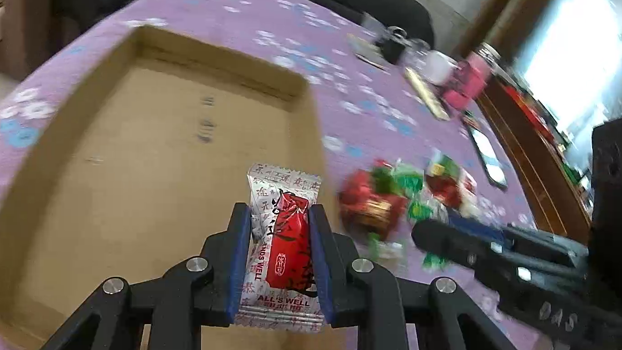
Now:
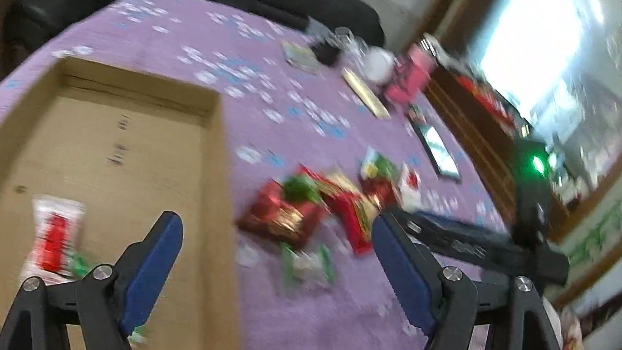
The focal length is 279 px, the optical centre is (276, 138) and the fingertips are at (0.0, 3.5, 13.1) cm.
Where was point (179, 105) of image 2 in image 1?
[265, 87]
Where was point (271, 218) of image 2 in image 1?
[361, 207]
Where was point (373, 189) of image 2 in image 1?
[439, 189]
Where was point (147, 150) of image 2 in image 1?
[234, 130]
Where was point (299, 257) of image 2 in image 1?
[384, 247]
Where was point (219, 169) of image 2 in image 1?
[314, 155]
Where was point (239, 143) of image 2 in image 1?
[324, 131]
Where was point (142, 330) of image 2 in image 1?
[235, 319]
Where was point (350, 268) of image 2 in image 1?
[421, 262]
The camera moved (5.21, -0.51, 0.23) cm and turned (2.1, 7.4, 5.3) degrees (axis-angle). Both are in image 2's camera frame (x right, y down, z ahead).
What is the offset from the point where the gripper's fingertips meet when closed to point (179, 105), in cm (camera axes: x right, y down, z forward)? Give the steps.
Match in image 1: (265, 87)
Lens distortion: too large to triangulate
Depth by eye ≈ 30.4 cm
Right of the camera ≈ -11.1 cm
Down from the camera ≈ -3.8 cm
Offset = (right, down, depth) − fingertips = (-11.1, -3.8, 30.4) − (0.0, 3.5, 13.1) = (-11.1, -7.3, 17.3) cm
Between the fingers? no
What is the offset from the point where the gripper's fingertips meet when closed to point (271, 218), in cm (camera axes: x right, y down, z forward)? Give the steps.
Match in image 1: (361, 207)
Lens distortion: too large to triangulate
Depth by eye ≈ 22.4 cm
Right of the camera ≈ -0.5 cm
Down from the camera ≈ 6.6 cm
Offset = (right, down, depth) − fingertips = (-0.5, 6.6, 22.4) − (0.0, 3.5, 13.1) = (-0.5, 3.1, 9.3) cm
Between the fingers? no
